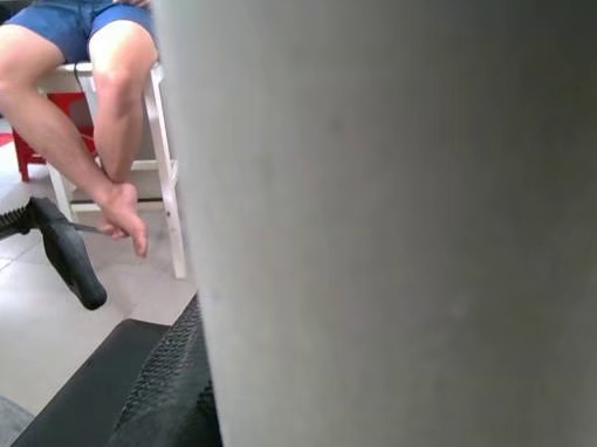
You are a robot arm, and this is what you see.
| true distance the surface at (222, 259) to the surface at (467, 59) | 36 mm |
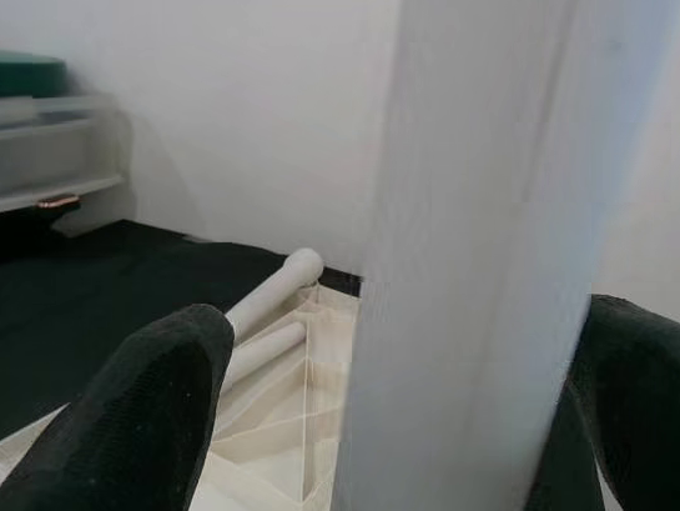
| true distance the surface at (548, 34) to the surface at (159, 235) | 859 mm |
